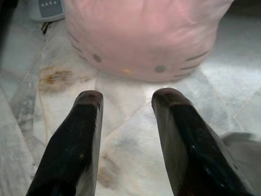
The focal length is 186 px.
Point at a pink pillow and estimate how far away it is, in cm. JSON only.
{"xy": [151, 25], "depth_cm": 40.9}
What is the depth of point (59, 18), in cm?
78.9
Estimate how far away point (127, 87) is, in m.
0.67
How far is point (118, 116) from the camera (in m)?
0.67
